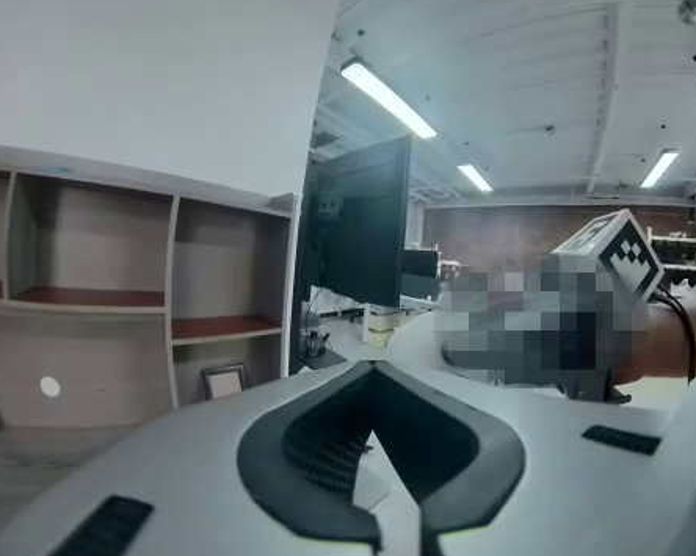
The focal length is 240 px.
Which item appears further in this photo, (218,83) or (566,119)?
(566,119)

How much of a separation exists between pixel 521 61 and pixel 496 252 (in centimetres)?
365.4

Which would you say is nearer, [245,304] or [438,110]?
[245,304]

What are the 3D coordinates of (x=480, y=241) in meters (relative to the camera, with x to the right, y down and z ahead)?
(2.719, -0.690, 4.373)

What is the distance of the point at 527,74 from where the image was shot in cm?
123.6

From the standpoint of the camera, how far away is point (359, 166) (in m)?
1.00

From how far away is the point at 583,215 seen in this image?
3016 mm

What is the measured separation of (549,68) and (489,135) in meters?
1.30

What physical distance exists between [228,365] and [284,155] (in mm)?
622

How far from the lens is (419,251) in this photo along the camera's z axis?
8.364ft

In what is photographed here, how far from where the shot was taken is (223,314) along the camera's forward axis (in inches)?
23.58

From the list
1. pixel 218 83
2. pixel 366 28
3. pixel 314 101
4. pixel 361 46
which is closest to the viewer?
pixel 218 83

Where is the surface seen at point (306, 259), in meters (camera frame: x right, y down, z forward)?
(-0.216, -0.095, 1.220)

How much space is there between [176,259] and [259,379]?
0.42m

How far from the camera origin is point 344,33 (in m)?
1.27

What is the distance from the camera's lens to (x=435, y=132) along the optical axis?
6.261 ft

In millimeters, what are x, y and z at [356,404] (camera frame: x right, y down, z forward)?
(3, 57, 101)

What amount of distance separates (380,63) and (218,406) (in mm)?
2453

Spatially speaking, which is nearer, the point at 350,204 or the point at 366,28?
the point at 350,204

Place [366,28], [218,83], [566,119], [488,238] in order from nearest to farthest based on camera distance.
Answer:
[218,83] < [366,28] < [566,119] < [488,238]

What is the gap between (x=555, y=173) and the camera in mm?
2800

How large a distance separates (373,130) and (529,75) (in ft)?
6.39

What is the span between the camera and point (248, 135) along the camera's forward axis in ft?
1.80
